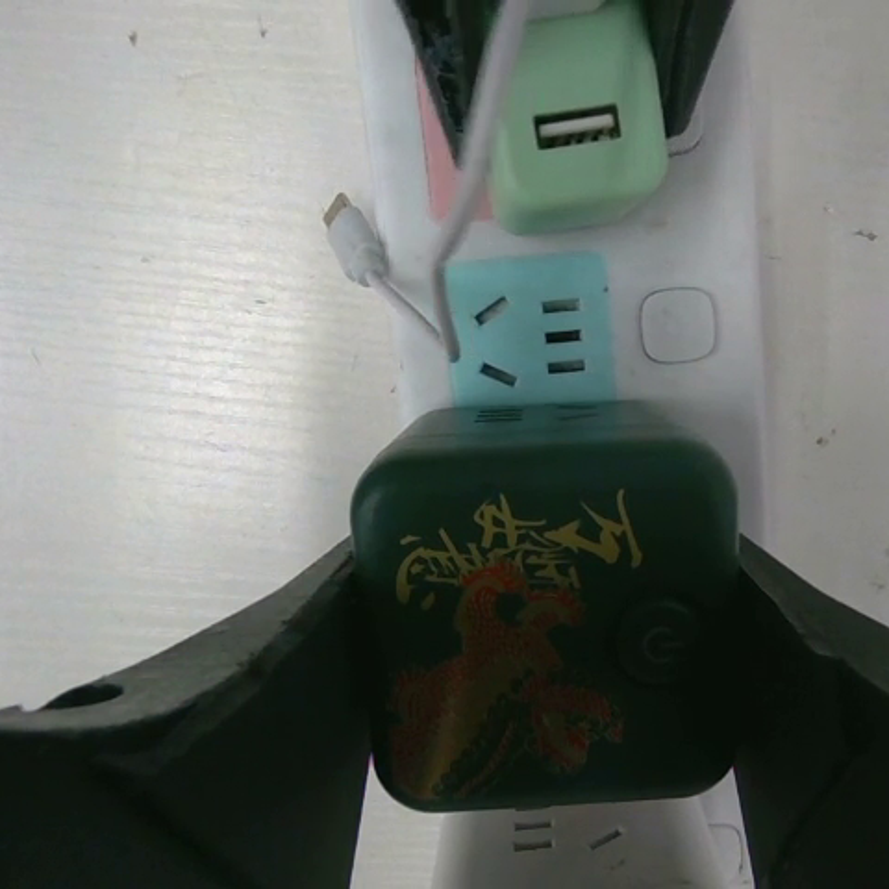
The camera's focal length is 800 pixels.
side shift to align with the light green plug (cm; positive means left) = -0.4
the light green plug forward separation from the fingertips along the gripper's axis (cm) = 2.7
